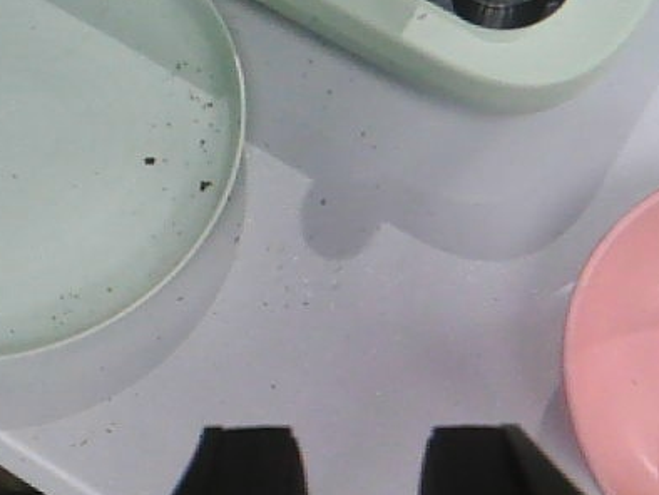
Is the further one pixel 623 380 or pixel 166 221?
pixel 166 221

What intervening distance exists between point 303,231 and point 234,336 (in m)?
0.05

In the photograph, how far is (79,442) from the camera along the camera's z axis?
0.30 metres

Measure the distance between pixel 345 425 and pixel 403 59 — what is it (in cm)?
13.2

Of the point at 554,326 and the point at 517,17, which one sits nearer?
the point at 517,17

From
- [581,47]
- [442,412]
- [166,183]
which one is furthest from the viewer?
[166,183]

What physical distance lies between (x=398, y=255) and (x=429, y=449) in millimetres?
213

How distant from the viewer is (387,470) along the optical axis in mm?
293

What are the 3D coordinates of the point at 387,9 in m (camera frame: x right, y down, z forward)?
(0.019, -0.080, 0.280)

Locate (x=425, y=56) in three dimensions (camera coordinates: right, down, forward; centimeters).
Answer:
(3.2, -6.4, 27.7)

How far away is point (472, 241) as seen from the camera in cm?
31.8

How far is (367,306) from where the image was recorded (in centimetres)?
31.0

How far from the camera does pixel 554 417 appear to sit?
296 millimetres

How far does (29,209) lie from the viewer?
12.62 inches

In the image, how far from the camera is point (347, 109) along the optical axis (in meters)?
0.33

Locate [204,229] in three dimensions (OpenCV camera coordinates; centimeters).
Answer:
(-4.7, -0.7, 31.1)

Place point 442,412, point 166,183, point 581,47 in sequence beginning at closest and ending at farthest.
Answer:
1. point 581,47
2. point 442,412
3. point 166,183

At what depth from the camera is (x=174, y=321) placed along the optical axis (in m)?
0.31

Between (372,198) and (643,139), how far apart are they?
0.11m

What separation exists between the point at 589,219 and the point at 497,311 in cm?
5.2

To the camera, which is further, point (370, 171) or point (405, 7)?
point (370, 171)

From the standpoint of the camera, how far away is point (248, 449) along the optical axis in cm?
10.3

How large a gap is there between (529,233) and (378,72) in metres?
0.09
